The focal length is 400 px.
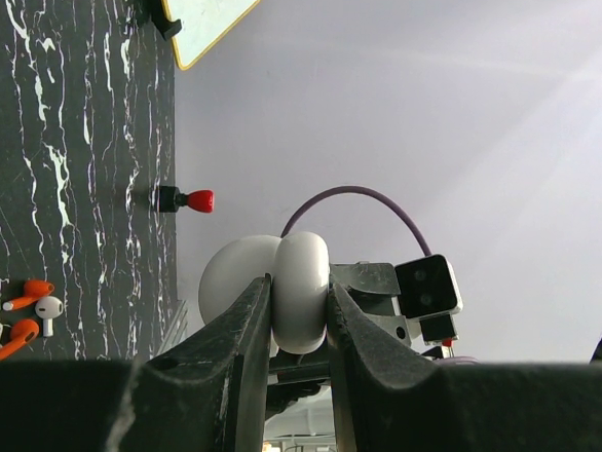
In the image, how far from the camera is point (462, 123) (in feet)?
2.455

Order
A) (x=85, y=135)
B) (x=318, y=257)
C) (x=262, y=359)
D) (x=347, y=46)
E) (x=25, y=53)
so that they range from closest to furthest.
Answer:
(x=262, y=359), (x=318, y=257), (x=25, y=53), (x=85, y=135), (x=347, y=46)

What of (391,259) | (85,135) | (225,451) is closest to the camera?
(225,451)

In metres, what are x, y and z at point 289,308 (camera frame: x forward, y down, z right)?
(0.135, 0.028, -0.004)

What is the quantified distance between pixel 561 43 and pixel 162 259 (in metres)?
0.796

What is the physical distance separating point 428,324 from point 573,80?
2.312ft

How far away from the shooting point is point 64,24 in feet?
0.979

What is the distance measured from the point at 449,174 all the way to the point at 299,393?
562mm

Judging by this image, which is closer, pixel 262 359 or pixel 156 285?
pixel 262 359

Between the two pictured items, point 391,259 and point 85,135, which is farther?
point 391,259

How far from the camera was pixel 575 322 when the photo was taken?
865mm

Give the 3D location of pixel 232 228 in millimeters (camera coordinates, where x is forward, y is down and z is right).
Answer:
(771, 5, -130)

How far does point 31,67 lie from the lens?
0.258 metres

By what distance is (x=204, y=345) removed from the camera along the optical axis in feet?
0.270

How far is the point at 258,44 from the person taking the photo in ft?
2.289

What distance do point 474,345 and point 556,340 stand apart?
18.9cm

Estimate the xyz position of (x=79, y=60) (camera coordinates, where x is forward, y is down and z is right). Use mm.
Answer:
(325, -134, -179)

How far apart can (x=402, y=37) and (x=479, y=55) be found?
0.479ft

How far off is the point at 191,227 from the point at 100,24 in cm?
44.3

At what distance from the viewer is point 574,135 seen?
2.506ft

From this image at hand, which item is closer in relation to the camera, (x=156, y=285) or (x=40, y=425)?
(x=40, y=425)

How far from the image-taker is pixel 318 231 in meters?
0.783

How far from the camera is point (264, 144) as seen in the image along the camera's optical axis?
737 millimetres
